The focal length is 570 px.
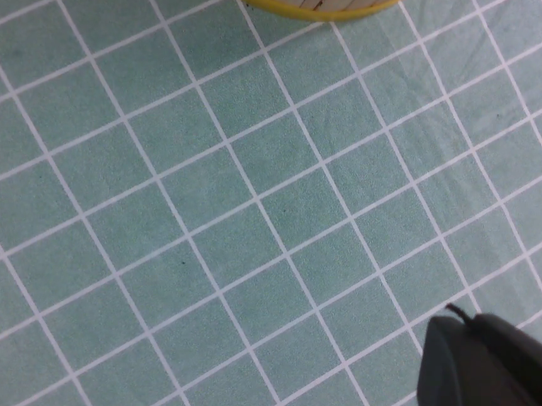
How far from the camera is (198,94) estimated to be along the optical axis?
1.165 feet

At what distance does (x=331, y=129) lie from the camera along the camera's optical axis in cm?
37.8

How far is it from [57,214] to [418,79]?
9.97 inches

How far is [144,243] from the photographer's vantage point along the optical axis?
34.2 centimetres

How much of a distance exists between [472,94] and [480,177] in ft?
0.193

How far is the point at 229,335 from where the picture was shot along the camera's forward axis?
352mm

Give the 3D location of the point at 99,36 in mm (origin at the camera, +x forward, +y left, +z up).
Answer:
(341, 103, 101)

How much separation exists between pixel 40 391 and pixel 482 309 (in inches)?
11.37

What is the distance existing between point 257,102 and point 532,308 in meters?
0.238

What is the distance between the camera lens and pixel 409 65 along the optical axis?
1.302 ft

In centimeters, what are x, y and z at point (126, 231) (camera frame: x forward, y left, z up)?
(34.0, 8.7, -1.7)

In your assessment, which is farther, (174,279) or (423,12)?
(423,12)

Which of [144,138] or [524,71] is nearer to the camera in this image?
[144,138]

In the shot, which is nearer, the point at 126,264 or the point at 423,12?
the point at 126,264

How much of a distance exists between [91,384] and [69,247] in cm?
8.2

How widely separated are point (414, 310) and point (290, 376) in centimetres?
9.5

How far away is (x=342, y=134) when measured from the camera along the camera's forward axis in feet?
1.246

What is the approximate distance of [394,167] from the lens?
15.25 inches

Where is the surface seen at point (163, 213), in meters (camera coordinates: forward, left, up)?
(0.346, 0.066, -0.006)

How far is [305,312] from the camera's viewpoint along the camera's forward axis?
36.5 cm

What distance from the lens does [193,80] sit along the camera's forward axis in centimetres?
35.5
